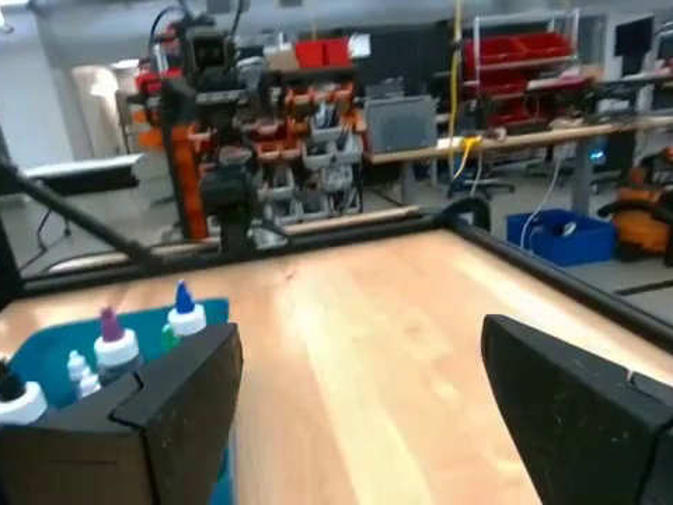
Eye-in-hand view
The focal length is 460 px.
Prompt: What's the distance from my viewpoint to the spot at pixel (417, 427)? No need to be exact.
Response: around 14 inches

Prompt: Does the spot at pixel (375, 348) or the spot at pixel (347, 54) sit farther from the camera?
Response: the spot at pixel (347, 54)

Prompt: what is distance of the spot at pixel (316, 152) to the camera
No need to be exact.
Response: around 89 inches

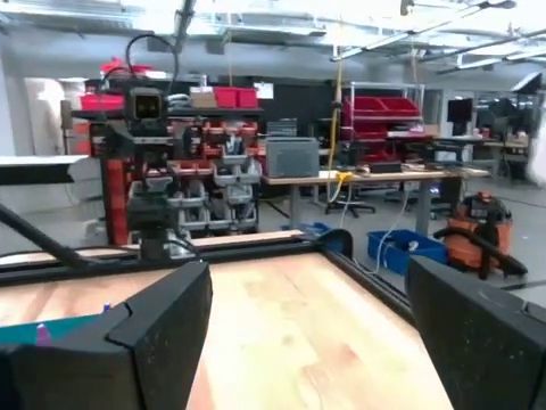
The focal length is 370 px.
Prompt: What's the distance from my viewpoint to the spot at pixel (87, 286)? No need to be exact.
Response: around 27 inches

Prompt: Does the spot at pixel (309, 47) or the spot at pixel (295, 150) sit farther from the camera?
Response: the spot at pixel (309, 47)

Prompt: what is distance of the spot at pixel (507, 106) to the camera
No need to be exact.
Response: around 194 inches

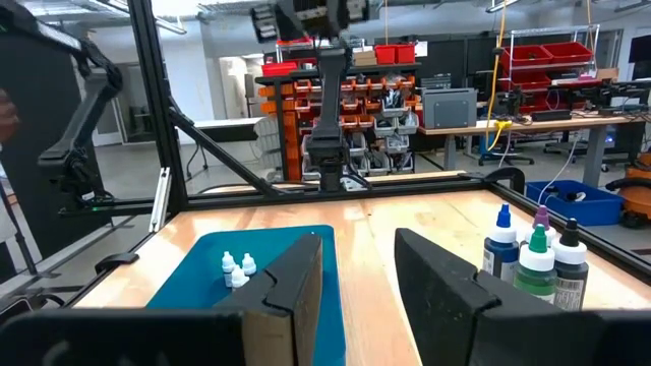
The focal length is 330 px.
Prompt: What's the distance from my viewpoint to the spot at pixel (475, 217)? No need to be exact.
Response: around 24 inches

Prompt: Does the spot at pixel (552, 283) or the spot at pixel (603, 208) sit farther from the camera?
Response: the spot at pixel (603, 208)

Prompt: what is distance of the spot at pixel (441, 51) to the camera
No need to be exact.
Response: around 166 inches

